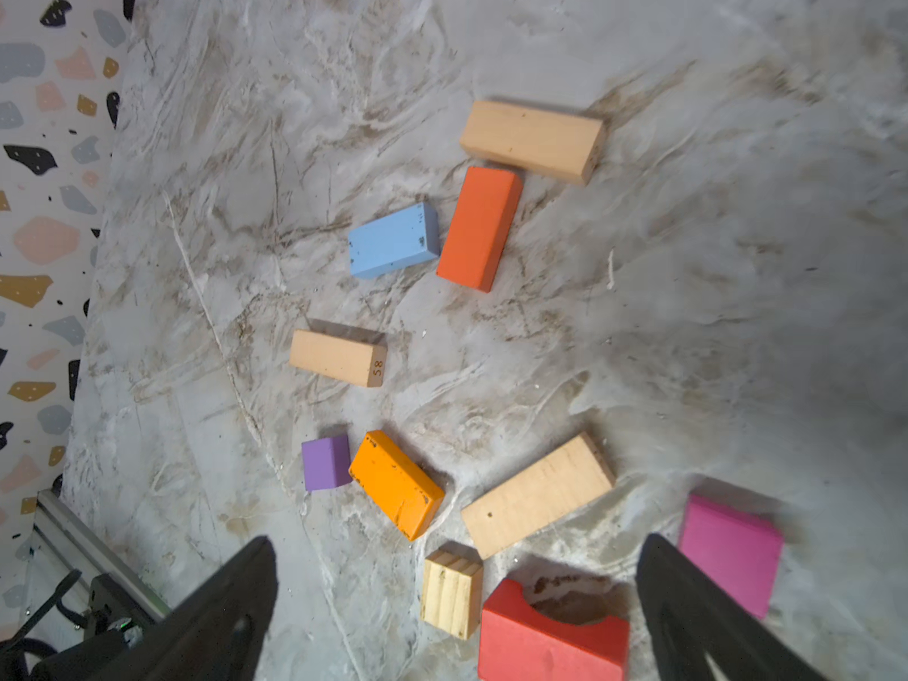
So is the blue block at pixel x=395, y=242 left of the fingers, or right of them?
left
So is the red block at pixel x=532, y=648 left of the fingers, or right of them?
right
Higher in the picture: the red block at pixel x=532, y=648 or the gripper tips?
the gripper tips
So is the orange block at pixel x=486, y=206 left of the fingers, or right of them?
right
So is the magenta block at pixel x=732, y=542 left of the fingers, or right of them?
right
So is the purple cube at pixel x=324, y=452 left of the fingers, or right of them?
left
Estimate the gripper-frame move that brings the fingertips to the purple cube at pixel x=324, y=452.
left 8.4 cm, then down 8.7 cm, then forward 13.0 cm
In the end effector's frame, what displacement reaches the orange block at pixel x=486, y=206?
right 1.8 cm, then up 5.4 cm, then forward 15.2 cm
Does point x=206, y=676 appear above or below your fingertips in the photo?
below
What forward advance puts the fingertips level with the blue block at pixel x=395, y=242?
17.2 cm
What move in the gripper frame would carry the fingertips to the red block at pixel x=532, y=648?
right 3.3 cm, then down 9.6 cm, then forward 2.7 cm
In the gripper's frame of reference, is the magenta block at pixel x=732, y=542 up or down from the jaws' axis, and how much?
down 4.1 cm
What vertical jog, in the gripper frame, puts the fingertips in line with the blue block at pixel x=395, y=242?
up 3.1 cm
